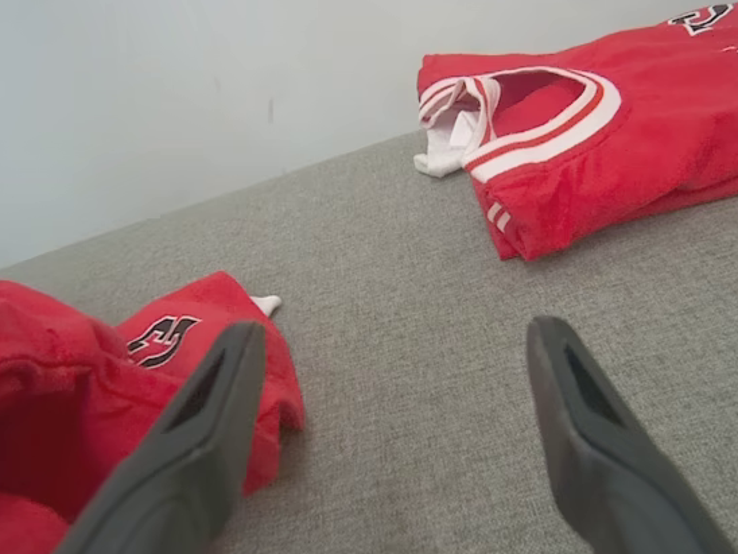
Prompt: How far back from the lens is the jersey near (702, 99)? Answer in a sentence.
Response: Its depth is about 24.1 centimetres.

Prompt: checking depth order, the spot at pixel (508, 286) or the spot at pixel (338, 42) nearer the camera? Tell me briefly.
Response: The spot at pixel (508, 286).

Prompt: Order the spot at pixel (496, 4) and the spot at pixel (148, 182) by distance to the camera: which is closest? Tell me briefly.
Response: Should be the spot at pixel (496, 4).

Prompt: In this picture, how far from the camera is the spot at pixel (473, 525)? Tell me briefly.
Response: 16.7 centimetres.

Prompt: Where along the depth axis is the spot at pixel (318, 46), counting from the camera? Tell me briefly.
Response: Approximately 51.5 centimetres.

Prompt: I want to know how far the spot at pixel (496, 4) is from the jersey near (702, 99). Answer in a sentence.
Response: I get 29.5 centimetres.

Prompt: What depth does the camera see the spot at pixel (334, 20) at? Tell me briefly.
Response: Estimated at 50.5 centimetres.

